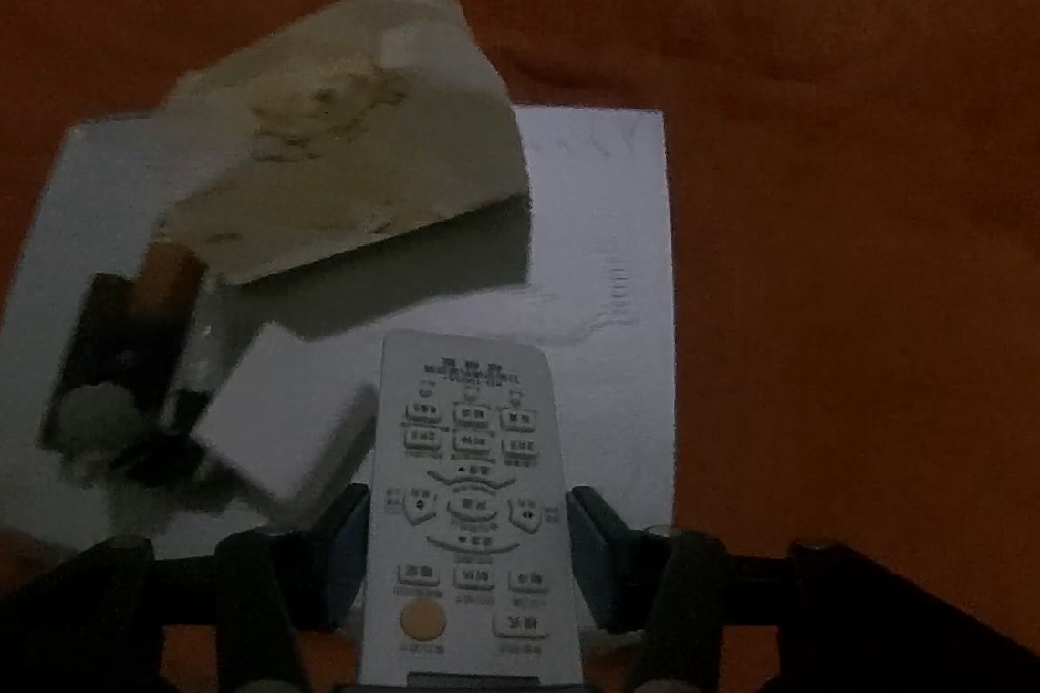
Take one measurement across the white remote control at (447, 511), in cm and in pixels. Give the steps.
Physical span ≈ 3.6 cm
Opposite edges: (371, 507), (567, 518)
Apparent span = √((567 - 371)² + (518 - 507)²) = 196 px
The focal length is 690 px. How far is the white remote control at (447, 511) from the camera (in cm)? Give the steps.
Distance from the camera = focal length × physical span / apparent span = 690 × 3.6 / 196 = 12.7 cm
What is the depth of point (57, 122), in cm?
40.5
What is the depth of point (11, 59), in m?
0.444
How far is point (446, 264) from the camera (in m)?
0.303
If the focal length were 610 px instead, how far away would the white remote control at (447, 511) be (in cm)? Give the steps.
Distance from the camera = focal length × physical span / apparent span = 610 × 3.6 / 196 = 11.2 cm
